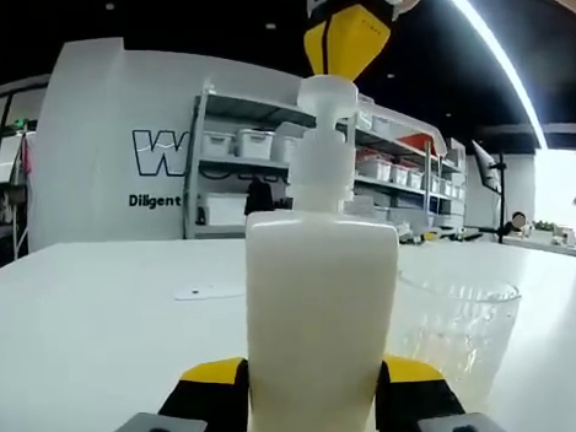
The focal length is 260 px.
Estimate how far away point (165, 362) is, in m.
0.168
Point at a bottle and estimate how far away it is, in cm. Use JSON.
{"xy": [321, 264], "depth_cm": 8.7}
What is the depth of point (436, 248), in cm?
95.0
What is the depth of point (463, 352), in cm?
10.9
